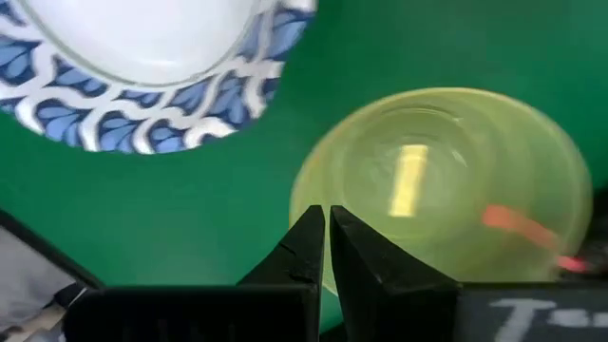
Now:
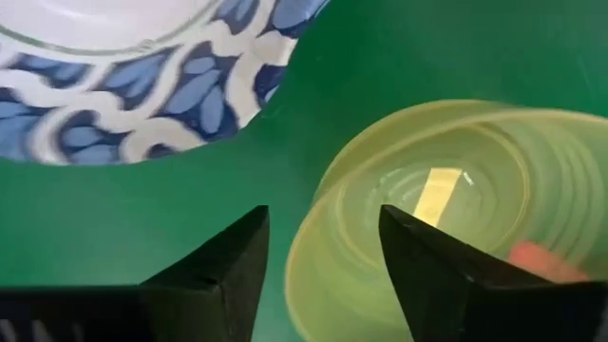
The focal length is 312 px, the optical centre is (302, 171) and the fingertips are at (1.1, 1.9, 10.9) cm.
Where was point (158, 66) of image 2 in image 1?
[203, 88]
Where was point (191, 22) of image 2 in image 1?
[223, 59]
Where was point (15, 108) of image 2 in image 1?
[123, 121]
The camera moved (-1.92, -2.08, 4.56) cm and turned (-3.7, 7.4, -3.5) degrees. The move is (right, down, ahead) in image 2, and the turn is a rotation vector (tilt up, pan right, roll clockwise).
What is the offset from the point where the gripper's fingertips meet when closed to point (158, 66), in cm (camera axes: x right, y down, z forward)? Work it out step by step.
Same point in image 1: (203, 88)
Lens distortion: small
With the camera's turn undone = (203, 88) rotated by (3.7, -7.4, 3.5) degrees = (160, 53)
Shift in y = 53 − 66 = -13 px
Pixels from centre = 53 − 171 = -118 px
Depth = (focal length × move down − pixels from centre × move ahead) ÷ shift = (312 × (-2.08) − (-118) × 4.56) ÷ (-13) = (-648.96 − (-538.08)) ÷ (-13) = -110.88 ÷ (-13) = 8.5 cm
Right of the camera = (x − centre x) × depth ÷ focal length = (158 − 302) × 8.5 ÷ 312 = -3.9 cm
Down from the camera = (y − centre y) × depth ÷ focal length = (66 − 171) × 8.5 ÷ 312 = -2.9 cm
From the fingertips = (right, down, depth) − fingertips = (-3.9, -2.9, 8.5) − (1.1, 1.9, 10.9) = (-5.0, -4.8, -2.4) cm
Between the fingers? no
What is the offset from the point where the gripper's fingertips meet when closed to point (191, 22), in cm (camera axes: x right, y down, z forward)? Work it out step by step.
Same point in image 1: (223, 59)
Lens distortion: small
With the camera's turn undone = (223, 59) rotated by (3.7, -7.4, 3.5) degrees = (184, 24)
Shift in x = 184 − 191 = -7 px, too small to triangulate
Depth by eye ≈ 9.7 cm
Right of the camera = (x − centre x) × depth ÷ focal length = (191 − 302) × 9.7 ÷ 312 = -3.5 cm
Down from the camera = (y − centre y) × depth ÷ focal length = (22 − 171) × 9.7 ÷ 312 = -4.6 cm
From the fingertips = (right, down, depth) − fingertips = (-3.5, -4.6, 9.7) − (1.1, 1.9, 10.9) = (-4.6, -6.5, -1.2) cm
Between the fingers? no
